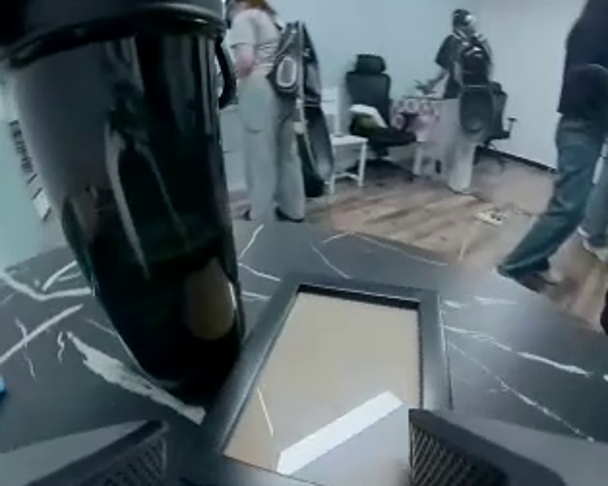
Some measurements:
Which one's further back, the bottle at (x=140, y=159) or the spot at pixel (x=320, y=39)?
spot at pixel (x=320, y=39)

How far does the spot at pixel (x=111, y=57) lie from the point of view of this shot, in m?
0.07

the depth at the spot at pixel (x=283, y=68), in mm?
1390

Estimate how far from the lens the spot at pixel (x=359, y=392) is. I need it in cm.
14

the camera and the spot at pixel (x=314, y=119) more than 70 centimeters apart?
yes

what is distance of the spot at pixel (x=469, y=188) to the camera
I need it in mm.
2529

